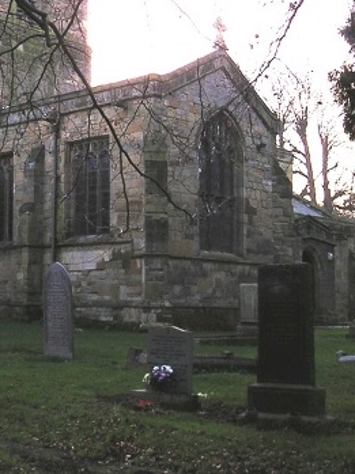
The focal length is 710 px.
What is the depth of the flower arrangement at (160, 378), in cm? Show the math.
Edges: (142, 378), (175, 378)
True span: about 37.6 cm
Apparent span = 175 - 142 = 33 px
Depth = focal length * true span / apparent span = 710 * 37.6 / 33 = 809.0 cm
